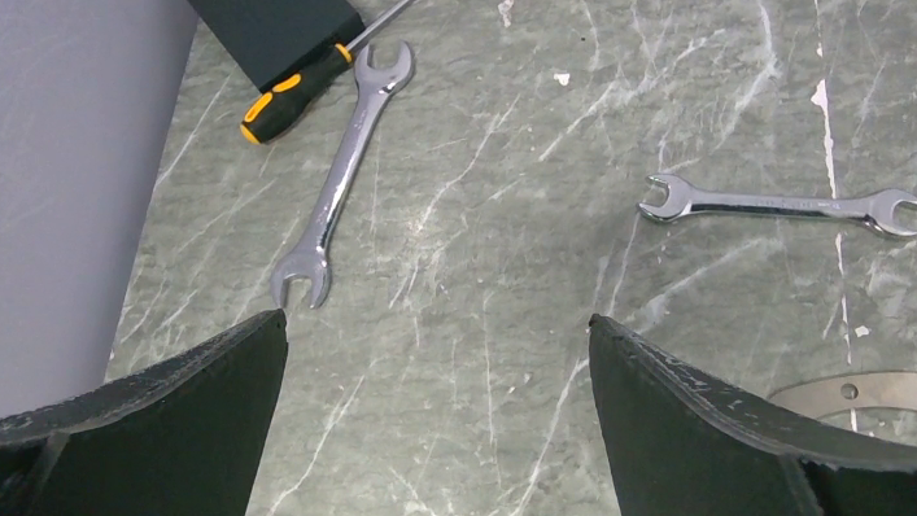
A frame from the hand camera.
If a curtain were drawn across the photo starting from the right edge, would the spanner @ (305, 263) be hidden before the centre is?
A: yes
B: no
B
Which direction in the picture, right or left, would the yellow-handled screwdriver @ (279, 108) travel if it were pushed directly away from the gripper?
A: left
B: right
A
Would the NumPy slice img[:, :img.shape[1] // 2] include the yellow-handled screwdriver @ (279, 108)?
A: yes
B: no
A
